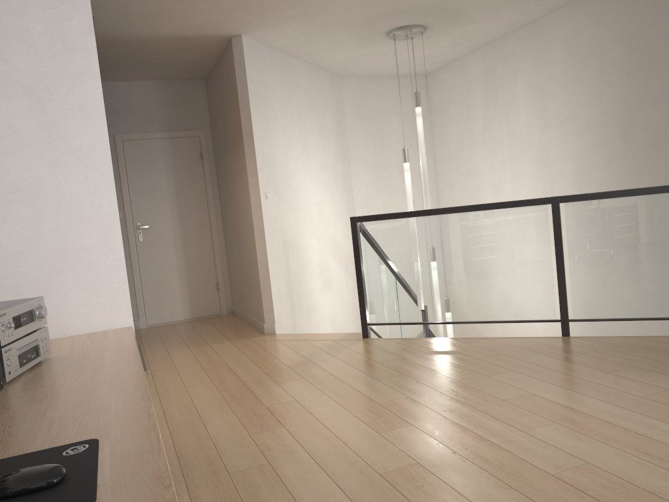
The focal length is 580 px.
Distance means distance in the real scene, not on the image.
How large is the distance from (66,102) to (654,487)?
2403mm

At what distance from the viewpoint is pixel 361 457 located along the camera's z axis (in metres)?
2.51

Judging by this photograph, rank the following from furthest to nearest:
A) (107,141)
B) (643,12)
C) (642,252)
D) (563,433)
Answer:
(643,12) → (642,252) → (563,433) → (107,141)

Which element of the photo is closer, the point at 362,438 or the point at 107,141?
the point at 107,141

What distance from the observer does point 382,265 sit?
4655 mm

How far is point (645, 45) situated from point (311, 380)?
12.1 feet

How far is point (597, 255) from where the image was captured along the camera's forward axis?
13.2 ft

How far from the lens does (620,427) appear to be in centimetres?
254

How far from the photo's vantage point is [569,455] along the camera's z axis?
2.32 meters

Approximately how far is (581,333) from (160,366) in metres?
3.92

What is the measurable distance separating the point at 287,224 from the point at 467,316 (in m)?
2.06

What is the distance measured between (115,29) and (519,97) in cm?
393

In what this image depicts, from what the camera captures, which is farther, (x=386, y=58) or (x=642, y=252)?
(x=386, y=58)

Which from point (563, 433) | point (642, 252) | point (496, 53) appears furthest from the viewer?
point (496, 53)

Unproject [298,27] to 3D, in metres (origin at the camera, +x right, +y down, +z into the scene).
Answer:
(-0.31, -1.97, 5.09)

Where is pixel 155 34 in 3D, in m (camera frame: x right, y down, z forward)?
(-1.51, -1.82, 4.90)

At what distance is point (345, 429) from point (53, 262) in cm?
159

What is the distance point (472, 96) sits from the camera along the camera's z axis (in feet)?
22.2

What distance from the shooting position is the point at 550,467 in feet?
7.34

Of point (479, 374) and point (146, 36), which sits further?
point (146, 36)

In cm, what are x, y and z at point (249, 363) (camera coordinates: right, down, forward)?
(-63, 84, 434)

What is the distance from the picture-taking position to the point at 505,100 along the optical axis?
6.24 meters

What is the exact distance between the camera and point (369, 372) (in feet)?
12.4
